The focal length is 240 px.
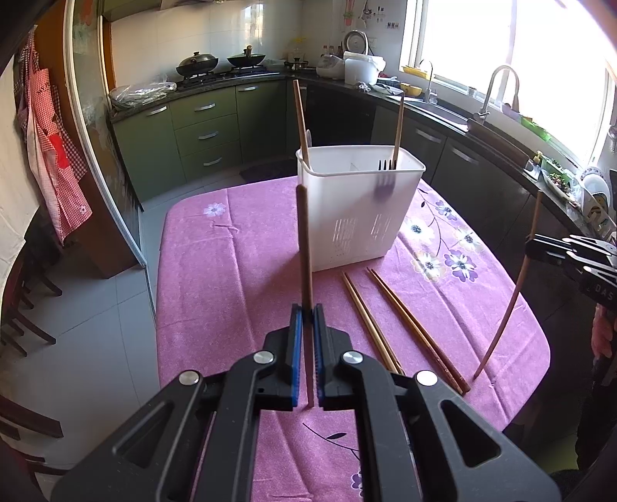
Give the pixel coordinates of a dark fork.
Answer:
[385,165]

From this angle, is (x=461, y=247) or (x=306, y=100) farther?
(x=306, y=100)

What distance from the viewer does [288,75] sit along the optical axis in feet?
4.552

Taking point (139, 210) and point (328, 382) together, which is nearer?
point (328, 382)

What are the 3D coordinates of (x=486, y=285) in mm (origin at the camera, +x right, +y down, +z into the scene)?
(315, 57, 323)

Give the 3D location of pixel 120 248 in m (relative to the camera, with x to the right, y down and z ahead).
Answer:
(-1.024, -0.027, 1.019)

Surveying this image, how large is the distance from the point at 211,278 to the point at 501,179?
94.8 cm

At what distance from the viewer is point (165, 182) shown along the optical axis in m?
1.496

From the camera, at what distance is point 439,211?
44.9 cm

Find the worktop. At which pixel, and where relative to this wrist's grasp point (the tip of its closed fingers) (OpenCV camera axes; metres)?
(231, 262), offset (-0.109, -0.022, 0.207)

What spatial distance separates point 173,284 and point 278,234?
182 millimetres

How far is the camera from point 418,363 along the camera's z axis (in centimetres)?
24.6

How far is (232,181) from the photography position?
175.8 cm

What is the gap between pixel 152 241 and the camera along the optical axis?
1316 millimetres

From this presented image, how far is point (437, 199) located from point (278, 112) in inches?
61.84

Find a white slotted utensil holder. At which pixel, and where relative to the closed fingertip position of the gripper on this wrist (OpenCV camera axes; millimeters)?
(361,216), offset (64, -77, 137)

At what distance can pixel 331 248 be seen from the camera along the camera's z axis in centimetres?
29.8

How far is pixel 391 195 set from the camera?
0.830ft

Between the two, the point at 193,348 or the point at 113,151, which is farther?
the point at 113,151

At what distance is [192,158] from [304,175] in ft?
5.370
